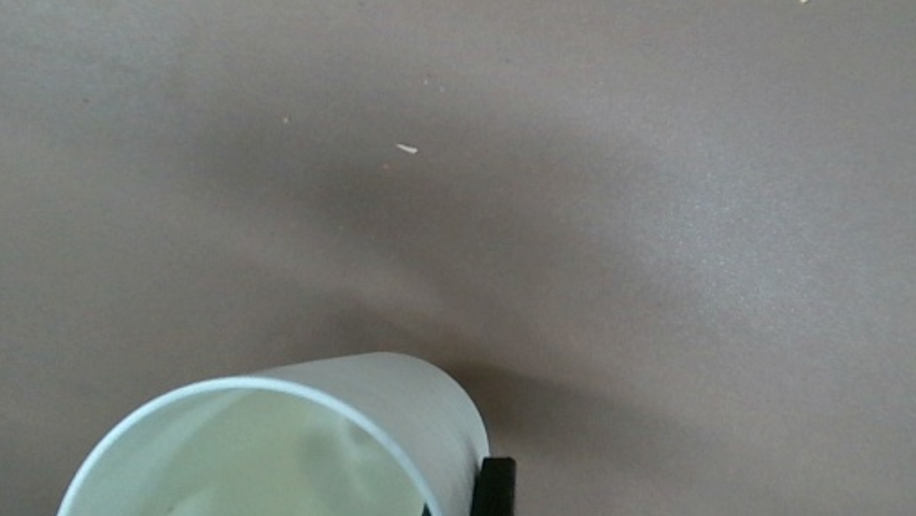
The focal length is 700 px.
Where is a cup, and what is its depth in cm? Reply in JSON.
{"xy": [309, 457], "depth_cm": 19.8}
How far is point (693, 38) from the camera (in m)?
0.21
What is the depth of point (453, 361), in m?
0.21
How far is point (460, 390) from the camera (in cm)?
20.5
